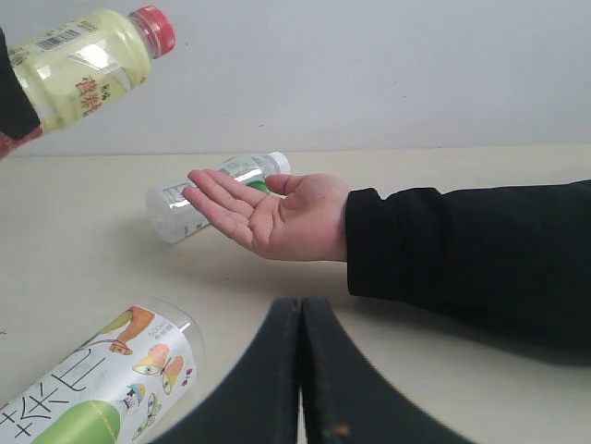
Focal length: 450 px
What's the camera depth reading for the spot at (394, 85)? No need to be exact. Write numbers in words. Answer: Sixty-four centimetres.
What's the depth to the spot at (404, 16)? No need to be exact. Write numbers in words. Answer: Fifty-nine centimetres.
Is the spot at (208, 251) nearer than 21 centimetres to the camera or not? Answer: No.
